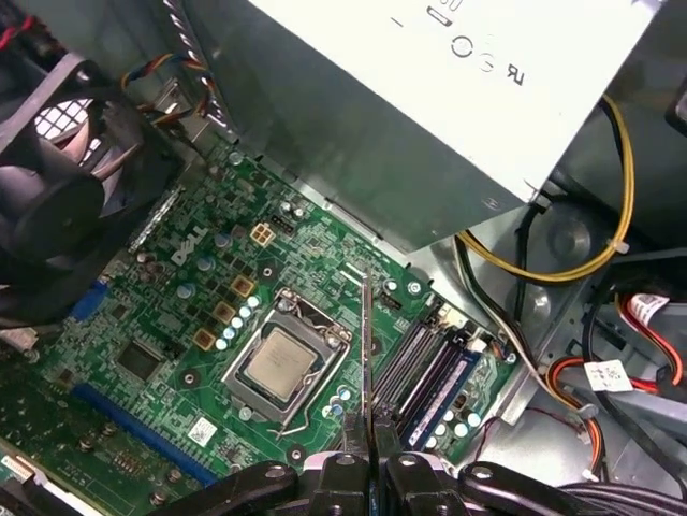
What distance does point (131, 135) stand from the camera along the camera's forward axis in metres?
0.169

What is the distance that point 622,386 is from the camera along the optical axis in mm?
181

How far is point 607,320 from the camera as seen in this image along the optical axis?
0.845 feet

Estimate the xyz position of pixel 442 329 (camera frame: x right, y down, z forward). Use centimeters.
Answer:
(5.7, 3.7, 24.2)

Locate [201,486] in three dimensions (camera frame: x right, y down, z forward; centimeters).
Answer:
(-7.5, 11.8, 22.5)

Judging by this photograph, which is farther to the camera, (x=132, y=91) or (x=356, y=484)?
(x=132, y=91)

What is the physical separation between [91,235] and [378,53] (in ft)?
0.467

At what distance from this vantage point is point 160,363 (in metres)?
0.240

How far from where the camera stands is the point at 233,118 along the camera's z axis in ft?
0.781

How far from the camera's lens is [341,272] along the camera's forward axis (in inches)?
9.99

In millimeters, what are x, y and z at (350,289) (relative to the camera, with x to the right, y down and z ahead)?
(5, 15, 253)

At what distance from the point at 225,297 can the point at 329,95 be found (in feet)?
0.479

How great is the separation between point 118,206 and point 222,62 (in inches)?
3.11

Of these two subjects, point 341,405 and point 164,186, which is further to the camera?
point 341,405

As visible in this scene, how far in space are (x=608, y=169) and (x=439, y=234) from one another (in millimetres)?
119

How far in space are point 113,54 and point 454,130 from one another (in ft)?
0.454

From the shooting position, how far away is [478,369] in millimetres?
255

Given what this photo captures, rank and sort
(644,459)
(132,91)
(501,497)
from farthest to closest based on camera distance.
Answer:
(644,459)
(132,91)
(501,497)

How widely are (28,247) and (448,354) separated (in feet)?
0.666

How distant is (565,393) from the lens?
0.239 m

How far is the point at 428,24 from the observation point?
0.119 metres

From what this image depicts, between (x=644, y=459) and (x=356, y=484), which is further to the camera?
(x=644, y=459)

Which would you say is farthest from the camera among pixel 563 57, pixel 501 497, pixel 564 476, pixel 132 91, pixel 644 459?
pixel 564 476
